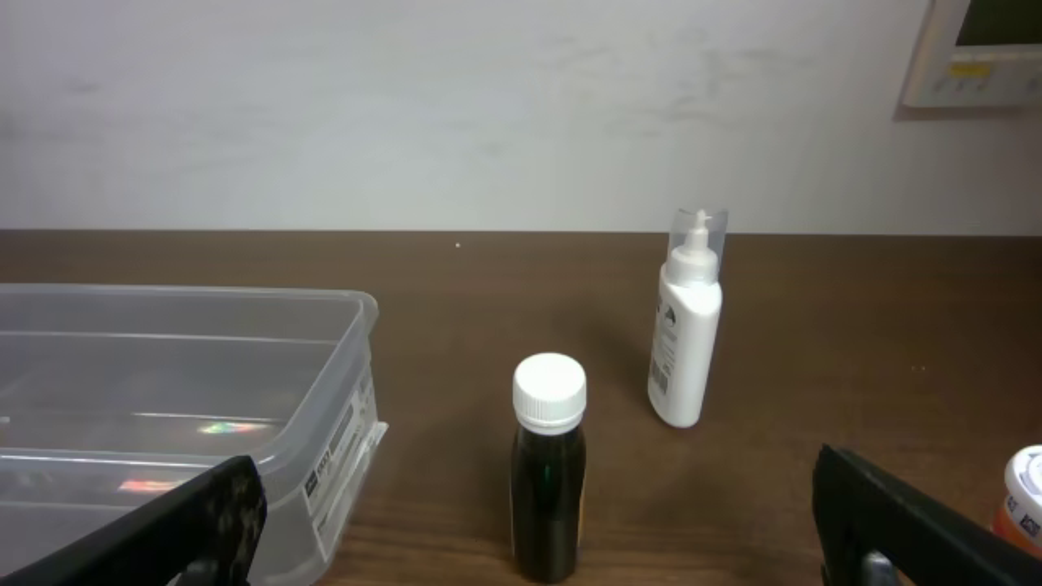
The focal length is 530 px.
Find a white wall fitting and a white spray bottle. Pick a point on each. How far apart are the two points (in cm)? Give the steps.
White wall fitting: at (985, 48), depth ≈ 48.5 cm
White spray bottle: at (687, 323), depth ≈ 29.8 cm
Difference across the image ≈ 41.6 cm
Depth difference = 48.5 - 29.8 = 18.7 cm
Total distance = sqrt(difference across the image^2 + depth difference^2) = sqrt(41.6^2 + 18.7^2) = 45.6 cm
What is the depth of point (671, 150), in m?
0.570
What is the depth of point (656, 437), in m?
0.335
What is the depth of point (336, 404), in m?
0.250
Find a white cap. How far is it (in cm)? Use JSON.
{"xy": [551, 391], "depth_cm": 20.6}
